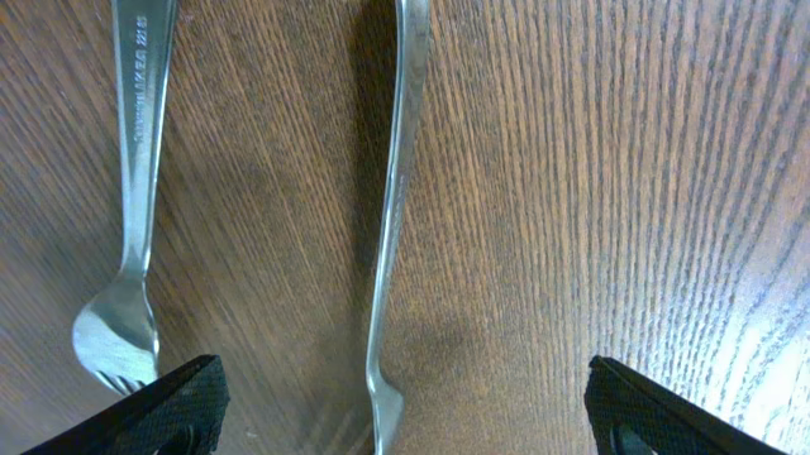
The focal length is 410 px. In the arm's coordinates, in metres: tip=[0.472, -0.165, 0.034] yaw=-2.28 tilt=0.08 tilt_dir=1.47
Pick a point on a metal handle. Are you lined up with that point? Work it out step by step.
Metal handle: pixel (149, 80)
Spot straight below the gripper: (410, 278)
Offset right in the image ≈ -0.066 m
Offset up in the image ≈ 0.060 m
Image right, in the arm's axes = (cos(yaw), sin(yaw)) = (cos(-2.28), sin(-2.28)) = (-0.651, -0.759)
Image up, in the arm's axes = (-sin(yaw), cos(yaw)) = (0.759, -0.651)
Move = offset right * image right + offset up * image up = -0.066 * (-0.651, -0.759) + 0.060 * (0.759, -0.651) = (0.089, 0.011) m
Target = tip + move = (0.472, -0.165) + (0.089, 0.011) = (0.561, -0.154) m
Distance to move = sqrt(0.089^2 + 0.011^2) = 0.090 m
Lined up (within 0.02 m)? 0.090 >= 0.02, so no
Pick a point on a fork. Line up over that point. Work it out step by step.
Fork: pixel (117, 345)
Spot straight below the gripper: (410, 278)
Offset right in the image ≈ -0.093 m
Offset up in the image ≈ -0.019 m
Image right, in the arm's axes = (cos(yaw), sin(yaw)) = (cos(-2.28), sin(-2.28)) = (-0.651, -0.759)
Image up, in the arm's axes = (-sin(yaw), cos(yaw)) = (0.759, -0.651)
Move = offset right * image right + offset up * image up = -0.093 * (-0.651, -0.759) + (-0.019) * (0.759, -0.651) = (0.046, 0.083) m
Target = tip + move = (0.472, -0.165) + (0.046, 0.083) = (0.518, -0.082) m
Distance to move = sqrt(0.046^2 + 0.083^2) = 0.095 m
Lined up before the move (within 0.02 m)? 0.095 >= 0.02, so no
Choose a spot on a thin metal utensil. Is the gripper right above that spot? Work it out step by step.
Thin metal utensil: pixel (409, 49)
Spot straight below the gripper: (410, 278)
Offset right in the image ≈ -0.001 m
Offset up in the image ≈ 0.067 m
Image right, in the arm's axes = (cos(yaw), sin(yaw)) = (cos(-2.28), sin(-2.28)) = (-0.651, -0.759)
Image up, in the arm's axes = (-sin(yaw), cos(yaw)) = (0.759, -0.651)
Move = offset right * image right + offset up * image up = -0.001 * (-0.651, -0.759) + 0.067 * (0.759, -0.651) = (0.052, -0.043) m
Target = tip + move = (0.472, -0.165) + (0.052, -0.043) = (0.524, -0.208) m
Distance to move = sqrt(0.052^2 + (-0.043)^2) = 0.067 m
Lined up (within 0.02 m)? 0.067 >= 0.02, so no
